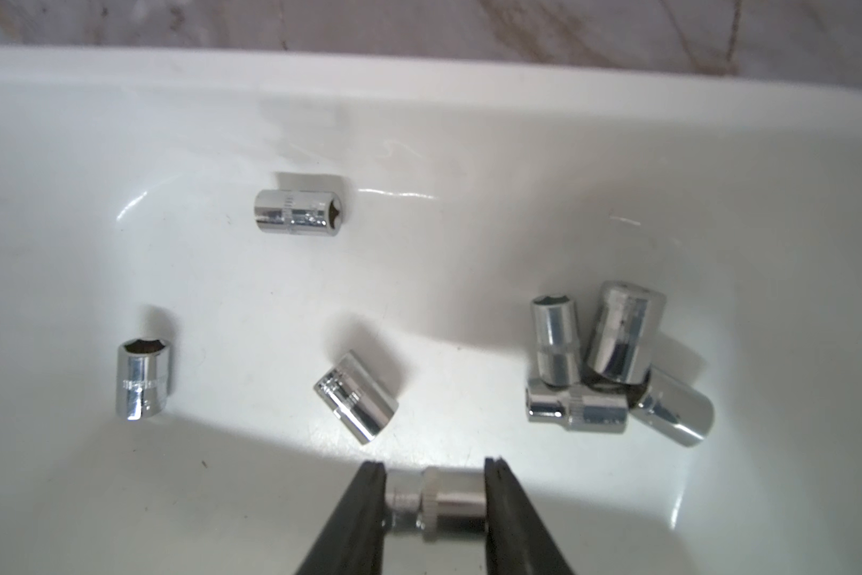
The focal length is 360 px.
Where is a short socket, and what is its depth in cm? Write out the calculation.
Position in the image: (142, 370)
Endpoints: (141, 418), (144, 338)
Span in the image = √((144 - 141)² + (418 - 338)²) = 80 px
Actual span ≈ 2.9 cm
Distance from the camera = focal length · actual span / span in the image = 360 · 2.9 / 80 = 13.1 cm
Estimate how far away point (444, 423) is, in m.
0.13
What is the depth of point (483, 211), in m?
0.12
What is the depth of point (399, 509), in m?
0.08
